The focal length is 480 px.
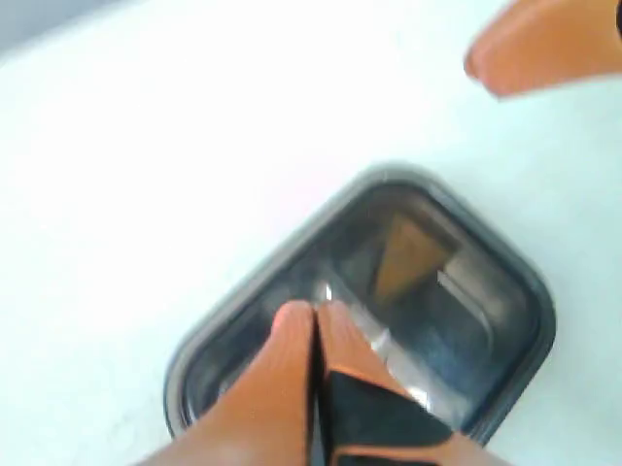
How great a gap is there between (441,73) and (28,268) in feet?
1.221

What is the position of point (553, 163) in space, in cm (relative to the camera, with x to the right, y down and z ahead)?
(20.6, -4.0, 40.8)

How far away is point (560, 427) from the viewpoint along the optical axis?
0.323 metres

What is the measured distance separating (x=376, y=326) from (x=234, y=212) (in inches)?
5.39

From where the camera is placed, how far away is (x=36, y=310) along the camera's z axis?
332 millimetres

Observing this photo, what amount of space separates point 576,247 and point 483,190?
82 mm

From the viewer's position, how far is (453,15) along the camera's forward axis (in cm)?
46.5

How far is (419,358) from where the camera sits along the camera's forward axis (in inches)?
12.86

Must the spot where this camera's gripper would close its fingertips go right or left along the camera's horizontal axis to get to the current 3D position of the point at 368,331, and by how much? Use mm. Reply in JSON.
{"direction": "right", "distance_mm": 39}

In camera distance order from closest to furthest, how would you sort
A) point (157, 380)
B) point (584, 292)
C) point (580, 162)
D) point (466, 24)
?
point (157, 380), point (584, 292), point (580, 162), point (466, 24)

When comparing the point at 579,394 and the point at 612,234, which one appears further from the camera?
the point at 612,234

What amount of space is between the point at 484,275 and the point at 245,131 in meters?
0.217

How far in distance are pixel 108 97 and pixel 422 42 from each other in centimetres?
28.4

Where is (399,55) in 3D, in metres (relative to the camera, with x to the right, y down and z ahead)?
(0.083, -0.143, 0.442)

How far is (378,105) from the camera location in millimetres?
420

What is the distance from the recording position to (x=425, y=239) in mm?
343

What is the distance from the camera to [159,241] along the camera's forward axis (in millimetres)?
357

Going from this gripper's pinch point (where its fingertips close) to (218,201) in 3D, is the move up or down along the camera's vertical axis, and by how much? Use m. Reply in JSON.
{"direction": "up", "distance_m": 0.040}

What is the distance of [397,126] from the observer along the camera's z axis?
413 millimetres

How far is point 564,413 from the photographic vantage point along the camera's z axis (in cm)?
32.7

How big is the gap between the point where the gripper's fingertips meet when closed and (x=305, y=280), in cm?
20.9

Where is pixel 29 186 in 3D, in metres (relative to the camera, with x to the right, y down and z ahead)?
(-0.212, -0.019, 0.366)

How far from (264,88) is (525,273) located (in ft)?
0.833

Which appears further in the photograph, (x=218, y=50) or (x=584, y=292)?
(x=218, y=50)

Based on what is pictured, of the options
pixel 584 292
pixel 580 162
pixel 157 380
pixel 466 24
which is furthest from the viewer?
pixel 466 24

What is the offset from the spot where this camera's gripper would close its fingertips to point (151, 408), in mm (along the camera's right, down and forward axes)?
(-104, 95, 192)
